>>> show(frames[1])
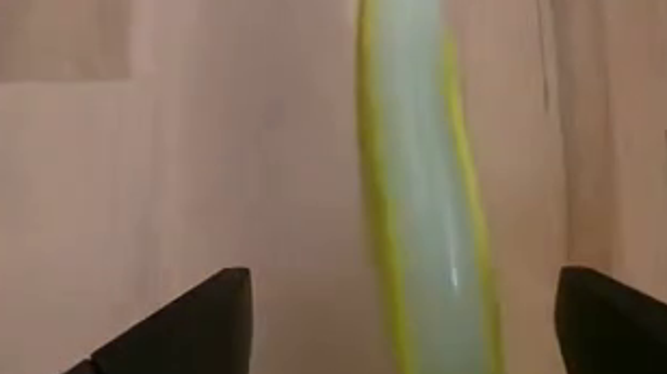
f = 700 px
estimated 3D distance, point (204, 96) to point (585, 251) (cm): 8
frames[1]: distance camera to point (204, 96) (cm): 14
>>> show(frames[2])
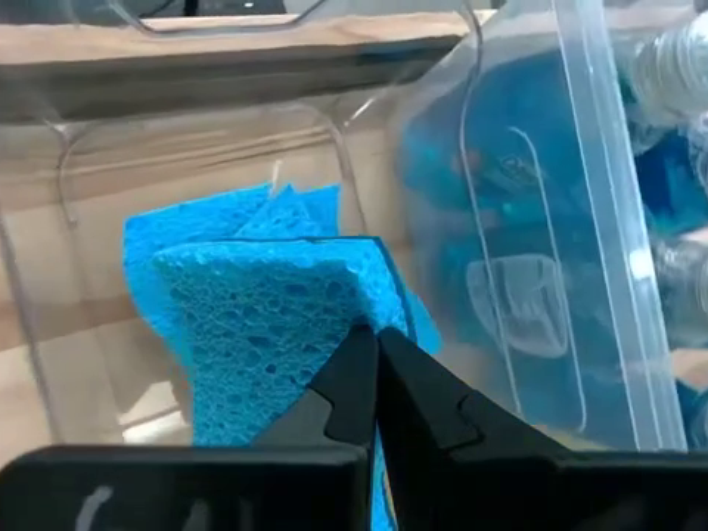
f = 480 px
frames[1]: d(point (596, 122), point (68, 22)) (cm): 11
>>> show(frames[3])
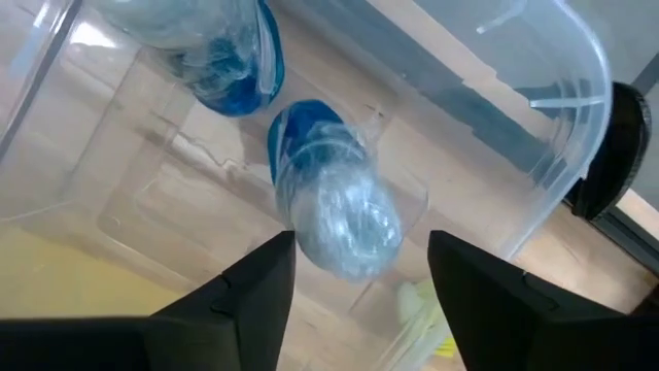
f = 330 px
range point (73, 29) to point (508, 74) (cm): 29
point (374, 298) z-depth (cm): 28
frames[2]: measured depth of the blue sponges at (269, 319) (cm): 12
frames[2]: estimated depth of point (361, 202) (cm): 27
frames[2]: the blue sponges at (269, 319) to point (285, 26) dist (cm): 18
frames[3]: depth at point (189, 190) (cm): 24
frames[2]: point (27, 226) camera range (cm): 21
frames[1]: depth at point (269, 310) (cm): 14
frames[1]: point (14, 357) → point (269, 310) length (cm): 5
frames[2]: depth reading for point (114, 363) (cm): 22
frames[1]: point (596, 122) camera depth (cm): 14
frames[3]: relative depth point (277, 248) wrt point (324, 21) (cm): -13
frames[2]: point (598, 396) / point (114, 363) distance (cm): 21
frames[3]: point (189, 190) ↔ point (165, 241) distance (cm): 5
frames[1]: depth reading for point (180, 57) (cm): 15
